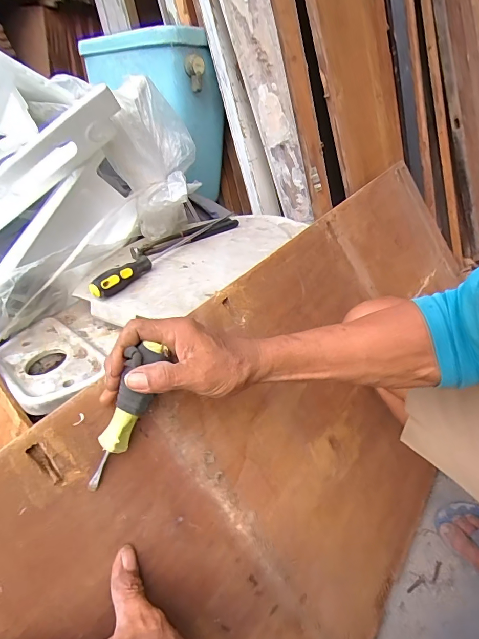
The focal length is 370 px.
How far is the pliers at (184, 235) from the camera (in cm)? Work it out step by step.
Opposite edges: (131, 255), (238, 219)
True size parallel to the image plane ≈ 20.7 cm
Size in pixels = √((238 - 131)² + (255 - 219)²) = 113 px
Distance from the camera = focal length · true size / size in pixels = 370 · 20.7 / 113 = 67.8 cm
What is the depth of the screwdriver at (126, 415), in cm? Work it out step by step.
Opposite edges: (158, 342), (88, 489)
True size parallel to the image plane ≈ 14.8 cm
Size in pixels = √((158 - 88)² + (489 - 342)²) = 163 px
Distance from the camera = focal length · true size / size in pixels = 370 · 14.8 / 163 = 33.6 cm
